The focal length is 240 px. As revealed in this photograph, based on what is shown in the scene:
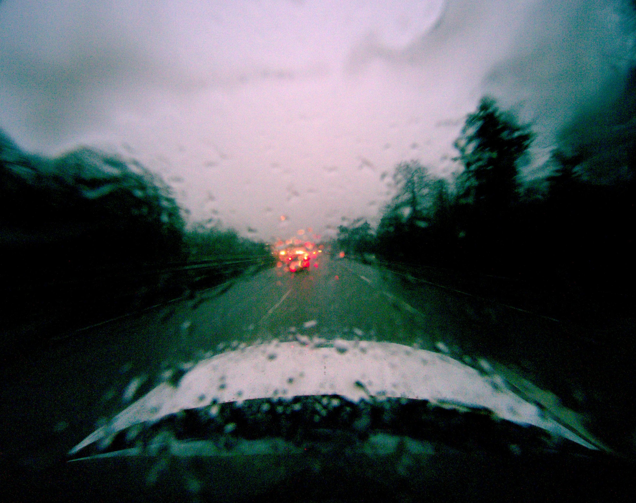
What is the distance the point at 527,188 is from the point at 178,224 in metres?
41.8

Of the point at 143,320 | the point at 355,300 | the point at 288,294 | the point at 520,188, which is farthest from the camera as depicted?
the point at 520,188

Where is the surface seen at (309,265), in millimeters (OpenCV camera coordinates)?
(-883, 1015, 16418)

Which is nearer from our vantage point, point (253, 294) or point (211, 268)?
point (253, 294)

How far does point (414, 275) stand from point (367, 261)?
1468 cm

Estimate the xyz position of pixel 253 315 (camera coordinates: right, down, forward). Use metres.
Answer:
(-1.73, 1.61, 5.95)

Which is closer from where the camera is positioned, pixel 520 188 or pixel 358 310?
pixel 358 310

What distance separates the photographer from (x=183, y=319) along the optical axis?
5622 millimetres

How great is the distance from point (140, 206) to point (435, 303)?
41.6 meters

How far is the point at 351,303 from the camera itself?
22.3 feet

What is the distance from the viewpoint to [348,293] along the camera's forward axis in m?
8.65

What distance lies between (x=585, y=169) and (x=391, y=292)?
11.2 meters

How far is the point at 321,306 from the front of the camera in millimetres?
6769

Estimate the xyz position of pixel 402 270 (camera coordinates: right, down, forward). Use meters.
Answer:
(6.47, 1.64, 19.25)

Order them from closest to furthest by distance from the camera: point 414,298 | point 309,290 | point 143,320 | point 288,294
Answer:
point 143,320 < point 414,298 < point 288,294 < point 309,290

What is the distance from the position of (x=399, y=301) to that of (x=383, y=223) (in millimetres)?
34306

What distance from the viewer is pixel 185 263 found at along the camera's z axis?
10678 millimetres

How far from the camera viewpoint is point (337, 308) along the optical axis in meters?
6.34

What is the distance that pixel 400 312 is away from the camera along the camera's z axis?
614 cm

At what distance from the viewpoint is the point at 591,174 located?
39.1 feet

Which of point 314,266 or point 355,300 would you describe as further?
point 314,266

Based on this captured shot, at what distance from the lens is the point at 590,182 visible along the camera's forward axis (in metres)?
10.6

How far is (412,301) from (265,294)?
5048 mm
